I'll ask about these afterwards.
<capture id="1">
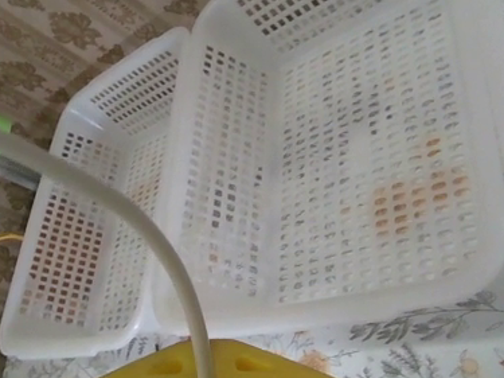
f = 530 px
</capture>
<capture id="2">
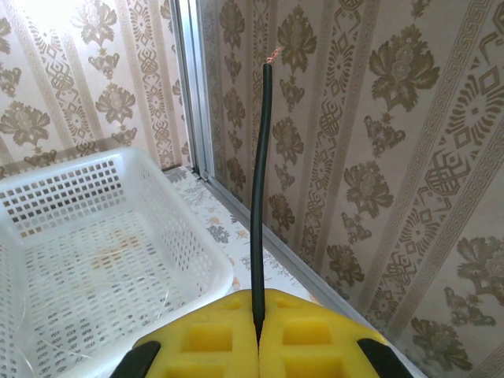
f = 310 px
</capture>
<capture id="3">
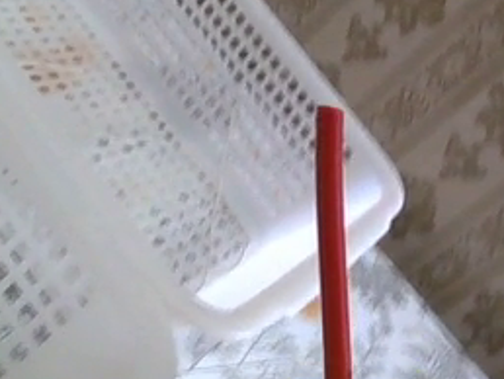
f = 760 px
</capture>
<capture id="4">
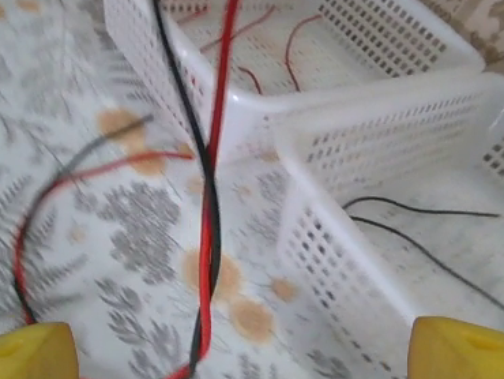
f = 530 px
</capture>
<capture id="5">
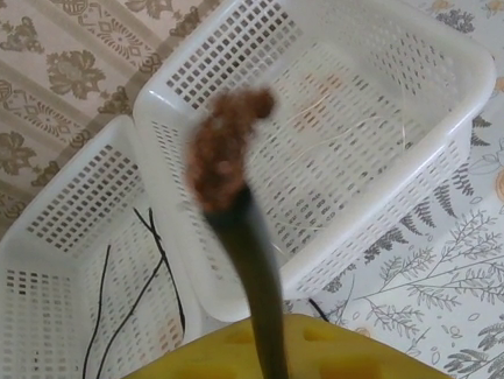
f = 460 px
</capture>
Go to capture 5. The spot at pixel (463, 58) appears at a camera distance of 29.1 centimetres.
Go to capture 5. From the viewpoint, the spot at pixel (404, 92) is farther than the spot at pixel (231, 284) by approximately 6.3 centimetres.
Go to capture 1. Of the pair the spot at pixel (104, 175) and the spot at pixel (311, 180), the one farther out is the spot at pixel (104, 175).
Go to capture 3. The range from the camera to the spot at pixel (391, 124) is 70.0 centimetres.
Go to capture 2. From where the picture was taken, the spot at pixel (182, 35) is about 52.5 centimetres away.
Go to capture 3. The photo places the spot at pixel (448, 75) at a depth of 66.1 centimetres.
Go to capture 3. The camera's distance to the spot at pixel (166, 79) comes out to 57.7 centimetres.
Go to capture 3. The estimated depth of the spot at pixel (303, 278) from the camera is 39.0 centimetres.
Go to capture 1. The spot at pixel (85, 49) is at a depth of 68.6 centimetres.
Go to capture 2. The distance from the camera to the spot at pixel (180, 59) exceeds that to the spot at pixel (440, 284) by 24.4 centimetres.
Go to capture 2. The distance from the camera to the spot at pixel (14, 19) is 41.2 centimetres.
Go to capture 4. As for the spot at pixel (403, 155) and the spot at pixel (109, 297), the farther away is the spot at pixel (403, 155).
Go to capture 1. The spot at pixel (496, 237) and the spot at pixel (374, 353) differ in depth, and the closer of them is the spot at pixel (496, 237).
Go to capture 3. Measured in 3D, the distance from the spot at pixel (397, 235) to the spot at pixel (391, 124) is 10.9 centimetres.
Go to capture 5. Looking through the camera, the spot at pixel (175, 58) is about 53.8 centimetres away.
